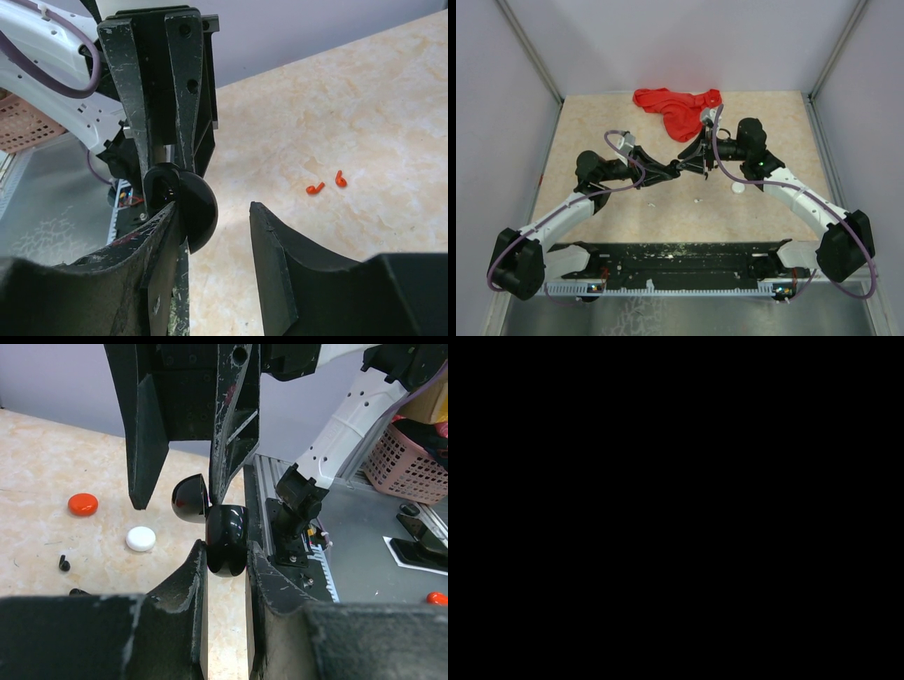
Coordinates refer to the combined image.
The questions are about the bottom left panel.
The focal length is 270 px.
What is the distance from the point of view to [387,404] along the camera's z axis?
1.349 feet

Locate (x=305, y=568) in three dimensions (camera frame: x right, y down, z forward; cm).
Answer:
(15.1, 11.0, 53.1)

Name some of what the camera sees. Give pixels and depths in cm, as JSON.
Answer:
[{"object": "white round case", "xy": [141, 538], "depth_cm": 46.3}, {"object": "red round case", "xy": [82, 504], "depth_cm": 48.5}, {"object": "round black charging case", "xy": [225, 540], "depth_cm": 11.6}]

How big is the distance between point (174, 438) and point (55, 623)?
18.5 cm

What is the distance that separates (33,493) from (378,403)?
60.7 cm

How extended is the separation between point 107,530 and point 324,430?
1.369ft

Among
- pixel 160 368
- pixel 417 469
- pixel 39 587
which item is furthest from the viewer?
pixel 417 469

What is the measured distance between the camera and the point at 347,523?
0.689 meters

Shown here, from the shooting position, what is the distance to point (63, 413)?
2.455 feet

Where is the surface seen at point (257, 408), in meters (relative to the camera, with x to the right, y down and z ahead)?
(0.020, -0.067, 0.177)

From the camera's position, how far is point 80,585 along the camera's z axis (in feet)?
1.295

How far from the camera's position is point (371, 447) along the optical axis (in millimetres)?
796

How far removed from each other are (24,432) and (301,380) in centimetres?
67.5

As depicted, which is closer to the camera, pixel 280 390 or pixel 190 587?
pixel 190 587

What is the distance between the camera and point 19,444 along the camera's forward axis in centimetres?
58.8

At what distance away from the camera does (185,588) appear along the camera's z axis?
8.4cm

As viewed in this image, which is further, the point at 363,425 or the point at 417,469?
the point at 417,469

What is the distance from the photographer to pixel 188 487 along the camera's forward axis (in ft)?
0.428
